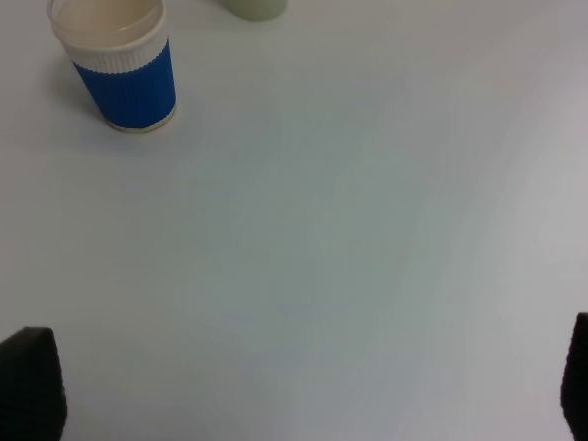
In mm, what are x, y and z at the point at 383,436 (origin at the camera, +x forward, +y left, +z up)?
(322, -48, -116)

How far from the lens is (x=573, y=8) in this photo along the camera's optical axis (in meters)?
0.553

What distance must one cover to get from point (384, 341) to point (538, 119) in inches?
9.05

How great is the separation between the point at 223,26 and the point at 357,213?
24.2cm

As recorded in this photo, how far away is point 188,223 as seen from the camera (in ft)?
1.357

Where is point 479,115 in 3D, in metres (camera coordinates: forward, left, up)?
(0.472, -0.145, 0.082)

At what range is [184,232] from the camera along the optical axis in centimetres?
40.9

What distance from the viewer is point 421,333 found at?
35.9cm

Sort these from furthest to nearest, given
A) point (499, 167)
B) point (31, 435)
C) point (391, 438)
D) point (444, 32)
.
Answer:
point (444, 32)
point (499, 167)
point (391, 438)
point (31, 435)

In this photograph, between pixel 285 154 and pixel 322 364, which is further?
pixel 285 154

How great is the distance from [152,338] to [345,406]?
0.396ft

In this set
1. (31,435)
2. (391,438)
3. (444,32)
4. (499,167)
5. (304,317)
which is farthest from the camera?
(444,32)

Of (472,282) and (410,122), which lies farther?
(410,122)

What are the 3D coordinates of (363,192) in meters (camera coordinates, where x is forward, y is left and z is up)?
(0.427, -0.049, 0.020)

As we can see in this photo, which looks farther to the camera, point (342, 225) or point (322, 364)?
point (342, 225)

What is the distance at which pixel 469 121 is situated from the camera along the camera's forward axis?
0.468 m

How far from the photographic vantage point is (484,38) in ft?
1.740

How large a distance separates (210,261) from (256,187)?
6.9 cm

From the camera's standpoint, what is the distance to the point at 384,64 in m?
0.513

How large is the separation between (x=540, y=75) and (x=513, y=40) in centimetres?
4.9

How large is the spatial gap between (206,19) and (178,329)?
1.031ft

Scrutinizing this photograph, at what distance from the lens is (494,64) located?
50.9cm

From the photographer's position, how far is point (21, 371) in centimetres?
10.0
